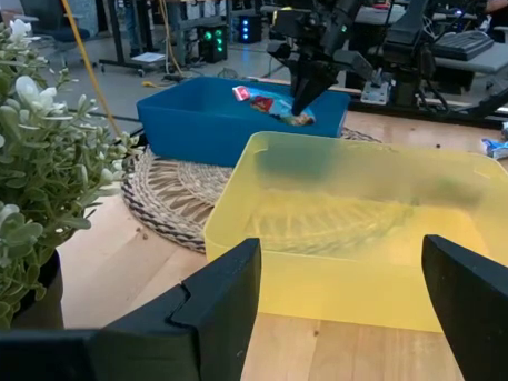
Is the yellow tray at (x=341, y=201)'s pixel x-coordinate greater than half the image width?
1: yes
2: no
1
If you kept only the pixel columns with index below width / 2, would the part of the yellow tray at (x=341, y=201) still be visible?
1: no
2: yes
1
